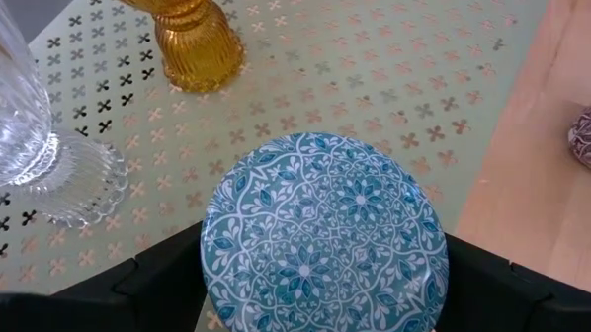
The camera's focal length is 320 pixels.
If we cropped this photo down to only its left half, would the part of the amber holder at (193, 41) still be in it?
yes
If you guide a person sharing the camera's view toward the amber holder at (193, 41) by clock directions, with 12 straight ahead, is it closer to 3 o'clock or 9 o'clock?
9 o'clock
